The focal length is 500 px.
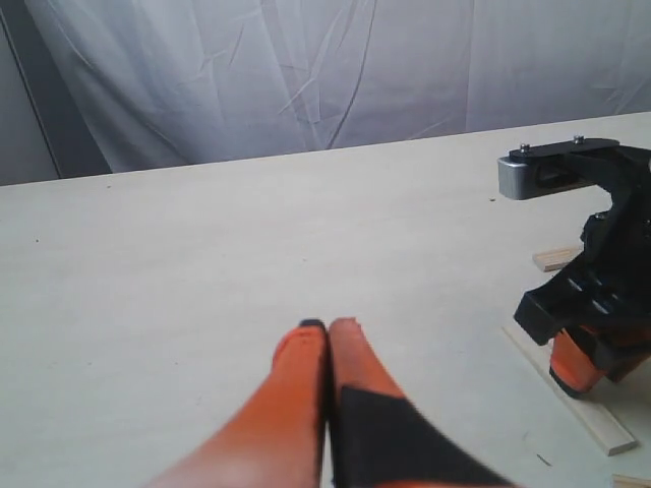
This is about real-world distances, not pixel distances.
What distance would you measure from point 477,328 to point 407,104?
0.510 m

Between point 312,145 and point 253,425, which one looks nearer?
point 253,425

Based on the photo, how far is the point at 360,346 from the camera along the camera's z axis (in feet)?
0.334

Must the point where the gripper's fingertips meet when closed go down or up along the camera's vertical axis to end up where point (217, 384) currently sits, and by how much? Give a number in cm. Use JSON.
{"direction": "down", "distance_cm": 8.1}

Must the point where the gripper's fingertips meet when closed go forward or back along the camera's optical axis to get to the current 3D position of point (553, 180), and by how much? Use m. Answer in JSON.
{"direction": "forward", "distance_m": 0.145}

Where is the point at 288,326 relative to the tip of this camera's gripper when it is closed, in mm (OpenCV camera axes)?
(-29, 50, 271)

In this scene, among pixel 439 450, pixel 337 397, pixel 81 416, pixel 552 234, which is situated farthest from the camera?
pixel 552 234

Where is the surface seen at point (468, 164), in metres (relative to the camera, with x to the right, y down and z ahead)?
(0.180, -0.071, 0.626)

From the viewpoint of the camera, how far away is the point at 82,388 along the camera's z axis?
351mm

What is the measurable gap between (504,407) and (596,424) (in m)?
0.052

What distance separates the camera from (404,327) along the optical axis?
0.382 meters

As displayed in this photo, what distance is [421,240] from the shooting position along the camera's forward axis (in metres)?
0.484

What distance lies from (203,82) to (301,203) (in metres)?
0.320

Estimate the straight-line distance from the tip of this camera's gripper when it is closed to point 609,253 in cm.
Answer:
18.8

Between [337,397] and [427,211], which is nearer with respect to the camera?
[337,397]

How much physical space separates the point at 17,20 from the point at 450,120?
2.227ft

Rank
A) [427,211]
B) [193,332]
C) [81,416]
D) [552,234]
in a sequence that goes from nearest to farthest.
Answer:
[81,416] < [193,332] < [552,234] < [427,211]

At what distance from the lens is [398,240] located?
1.595ft

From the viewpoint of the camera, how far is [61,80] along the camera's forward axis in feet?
2.609

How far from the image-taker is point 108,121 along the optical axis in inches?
32.37

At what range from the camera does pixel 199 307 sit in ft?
1.368

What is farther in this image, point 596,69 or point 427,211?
point 596,69

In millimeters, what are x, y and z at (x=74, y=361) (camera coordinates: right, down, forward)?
(-184, 103, 373)

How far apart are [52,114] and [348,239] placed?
0.615 m

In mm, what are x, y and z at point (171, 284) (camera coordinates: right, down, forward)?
(-136, 56, 447)

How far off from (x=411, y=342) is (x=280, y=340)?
3.86 inches

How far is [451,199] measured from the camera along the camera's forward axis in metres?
0.549
